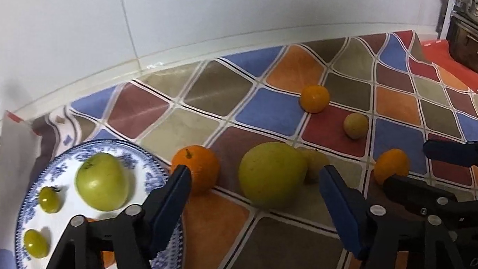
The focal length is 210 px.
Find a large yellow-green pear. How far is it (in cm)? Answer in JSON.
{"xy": [271, 178], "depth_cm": 13.2}
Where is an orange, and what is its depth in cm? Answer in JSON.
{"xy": [197, 168], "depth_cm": 15.2}
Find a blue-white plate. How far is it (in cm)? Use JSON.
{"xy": [160, 265], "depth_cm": 10.8}
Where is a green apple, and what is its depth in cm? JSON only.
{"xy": [101, 185], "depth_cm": 12.5}
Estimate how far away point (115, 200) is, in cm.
13.3
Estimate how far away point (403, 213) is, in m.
0.135
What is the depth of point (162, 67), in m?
0.247
